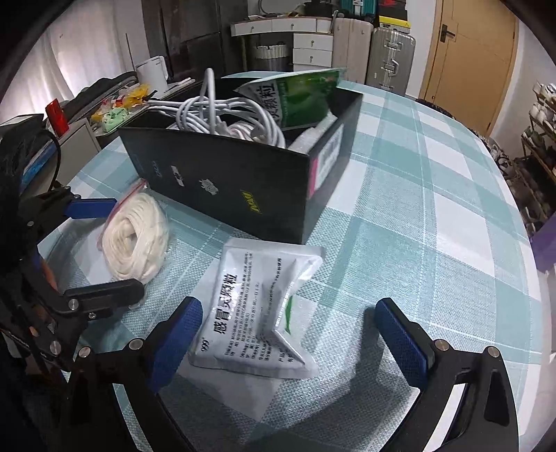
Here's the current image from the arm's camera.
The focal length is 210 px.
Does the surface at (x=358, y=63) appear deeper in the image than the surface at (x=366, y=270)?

yes

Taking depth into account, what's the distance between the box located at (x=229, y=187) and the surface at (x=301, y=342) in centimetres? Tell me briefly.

approx 9.4 centimeters

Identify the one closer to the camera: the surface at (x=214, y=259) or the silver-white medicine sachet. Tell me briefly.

Going with the silver-white medicine sachet.

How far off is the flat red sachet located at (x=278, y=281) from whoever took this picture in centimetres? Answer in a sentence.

This image doesn't seem to have a flat red sachet in it.

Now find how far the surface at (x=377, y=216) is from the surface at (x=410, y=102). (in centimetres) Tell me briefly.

About 42.0 centimeters apart.

